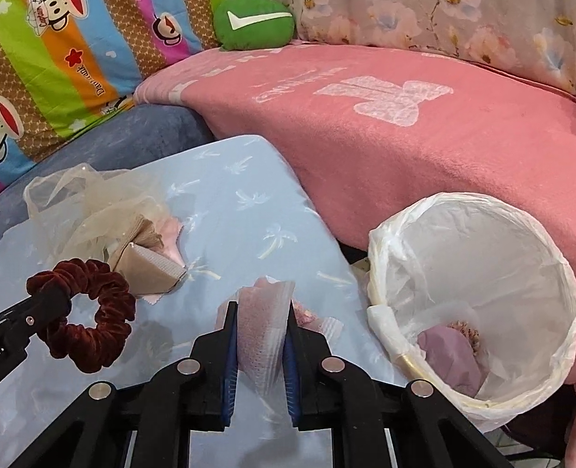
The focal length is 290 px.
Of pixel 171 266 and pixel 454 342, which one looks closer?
pixel 171 266

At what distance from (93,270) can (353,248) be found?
0.445m

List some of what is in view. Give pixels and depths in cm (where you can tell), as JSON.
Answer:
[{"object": "green plush", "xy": [254, 21], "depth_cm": 98.0}, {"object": "white-lined trash bin", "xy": [558, 264]}, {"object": "pink blanket", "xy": [422, 152], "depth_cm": 34.9}, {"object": "striped cartoon pillow", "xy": [39, 45]}]

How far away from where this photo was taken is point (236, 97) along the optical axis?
580 mm

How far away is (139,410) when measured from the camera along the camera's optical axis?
59 mm

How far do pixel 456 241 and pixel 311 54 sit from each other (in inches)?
30.28

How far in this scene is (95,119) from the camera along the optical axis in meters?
0.840

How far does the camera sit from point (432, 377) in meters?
0.167

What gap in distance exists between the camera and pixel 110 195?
0.888ft

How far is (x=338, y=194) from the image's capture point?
0.494 meters

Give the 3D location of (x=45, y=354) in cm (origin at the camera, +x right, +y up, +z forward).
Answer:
(-27.0, -13.6, 21.9)

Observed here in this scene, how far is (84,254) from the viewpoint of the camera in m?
0.259

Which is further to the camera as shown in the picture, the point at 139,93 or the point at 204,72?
the point at 139,93

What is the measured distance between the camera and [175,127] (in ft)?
2.390

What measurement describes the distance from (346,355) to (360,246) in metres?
0.321

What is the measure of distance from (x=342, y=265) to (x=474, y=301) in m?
0.255

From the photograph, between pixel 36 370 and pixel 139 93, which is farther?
pixel 139 93

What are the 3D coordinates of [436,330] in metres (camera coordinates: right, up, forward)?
(0.210, -0.131, 0.350)
